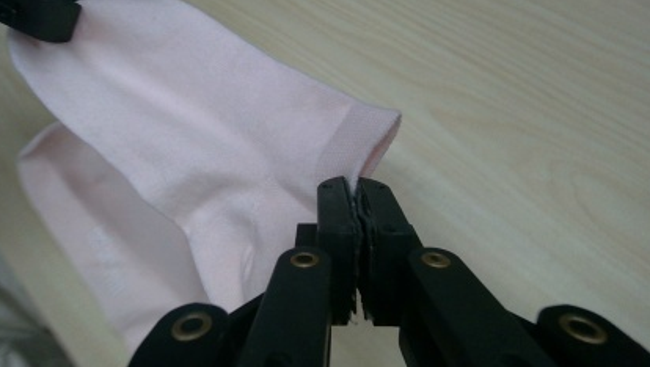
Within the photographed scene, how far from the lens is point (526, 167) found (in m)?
0.203

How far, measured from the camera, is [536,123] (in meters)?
0.213

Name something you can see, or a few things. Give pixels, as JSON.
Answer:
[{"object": "cuff", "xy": [358, 146]}]

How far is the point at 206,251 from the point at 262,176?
0.105 ft

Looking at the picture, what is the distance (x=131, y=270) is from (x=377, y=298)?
16.8 cm

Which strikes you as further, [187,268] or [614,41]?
[614,41]

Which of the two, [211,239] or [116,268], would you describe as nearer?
[211,239]

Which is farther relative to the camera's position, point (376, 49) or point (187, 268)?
point (376, 49)

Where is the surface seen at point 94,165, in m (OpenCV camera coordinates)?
(-0.146, -0.012, 0.214)

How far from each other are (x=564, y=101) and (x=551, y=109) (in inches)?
0.43

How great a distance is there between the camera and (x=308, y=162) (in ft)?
0.365

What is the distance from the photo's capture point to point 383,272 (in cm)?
7.6

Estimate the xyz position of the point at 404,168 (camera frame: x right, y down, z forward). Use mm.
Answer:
(48, -9, 206)

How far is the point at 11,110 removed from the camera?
0.238 m

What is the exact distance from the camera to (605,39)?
23.5 cm

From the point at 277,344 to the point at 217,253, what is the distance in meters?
0.071

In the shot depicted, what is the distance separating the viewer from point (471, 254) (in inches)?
7.28

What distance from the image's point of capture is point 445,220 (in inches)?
7.60
